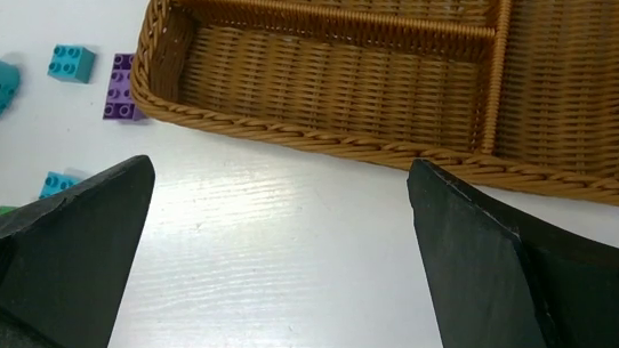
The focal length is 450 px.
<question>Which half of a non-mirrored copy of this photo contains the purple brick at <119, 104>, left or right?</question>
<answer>Left.</answer>
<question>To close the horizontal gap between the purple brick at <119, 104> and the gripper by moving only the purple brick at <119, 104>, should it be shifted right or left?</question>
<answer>Right.</answer>
